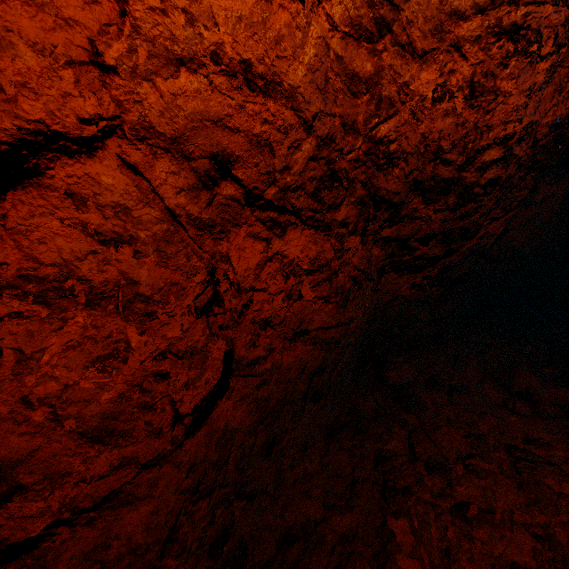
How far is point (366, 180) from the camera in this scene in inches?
69.6

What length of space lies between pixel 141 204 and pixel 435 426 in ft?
6.86

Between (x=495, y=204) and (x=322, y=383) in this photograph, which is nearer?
(x=322, y=383)

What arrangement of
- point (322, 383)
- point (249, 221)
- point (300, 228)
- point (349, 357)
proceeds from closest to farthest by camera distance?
point (249, 221), point (300, 228), point (322, 383), point (349, 357)

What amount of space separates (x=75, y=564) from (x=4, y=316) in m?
0.85

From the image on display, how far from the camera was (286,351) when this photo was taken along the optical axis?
174cm

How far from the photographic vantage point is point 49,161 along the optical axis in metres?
0.89

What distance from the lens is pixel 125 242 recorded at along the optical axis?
1061 mm

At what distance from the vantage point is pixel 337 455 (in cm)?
189

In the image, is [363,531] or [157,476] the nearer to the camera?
[157,476]

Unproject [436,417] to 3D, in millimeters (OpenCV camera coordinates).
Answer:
(1116, 973, 2082)

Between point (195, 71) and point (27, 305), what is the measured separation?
1.00 meters

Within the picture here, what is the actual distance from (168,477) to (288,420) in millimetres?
829

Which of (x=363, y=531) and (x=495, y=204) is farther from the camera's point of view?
(x=495, y=204)

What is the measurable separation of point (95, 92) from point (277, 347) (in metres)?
1.38

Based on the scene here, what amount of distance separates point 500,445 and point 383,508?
0.90 metres

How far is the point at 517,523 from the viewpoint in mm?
1428

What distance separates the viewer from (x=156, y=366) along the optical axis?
1.17m

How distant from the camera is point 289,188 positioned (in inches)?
58.7

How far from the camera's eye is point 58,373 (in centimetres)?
98

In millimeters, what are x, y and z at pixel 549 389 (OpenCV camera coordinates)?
(1955, 776, 2096)

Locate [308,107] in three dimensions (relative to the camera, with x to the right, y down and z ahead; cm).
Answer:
(11, -85, 137)

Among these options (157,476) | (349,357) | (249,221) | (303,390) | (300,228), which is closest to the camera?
(157,476)
